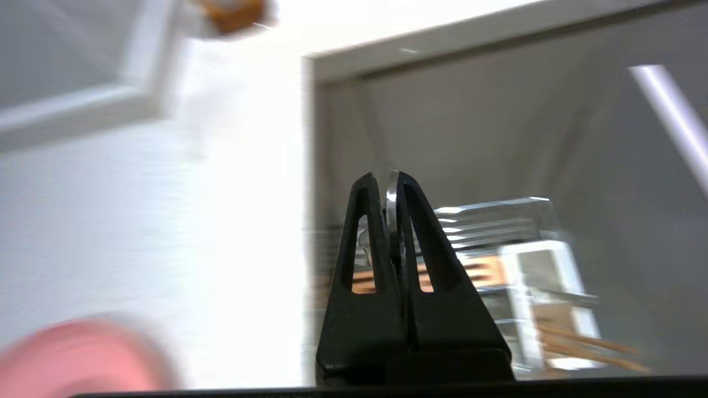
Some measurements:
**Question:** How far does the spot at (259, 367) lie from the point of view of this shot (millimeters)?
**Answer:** It's about 234 millimeters away.

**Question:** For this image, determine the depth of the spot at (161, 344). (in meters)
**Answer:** Roughly 0.258 meters.

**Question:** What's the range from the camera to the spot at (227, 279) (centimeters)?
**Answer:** It's 26.8 centimeters away.

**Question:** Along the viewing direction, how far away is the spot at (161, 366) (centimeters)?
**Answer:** 25.1 centimeters from the camera.

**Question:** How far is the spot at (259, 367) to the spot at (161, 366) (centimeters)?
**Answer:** Roughly 7.5 centimeters.

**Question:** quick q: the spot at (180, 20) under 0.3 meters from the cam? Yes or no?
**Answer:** No.

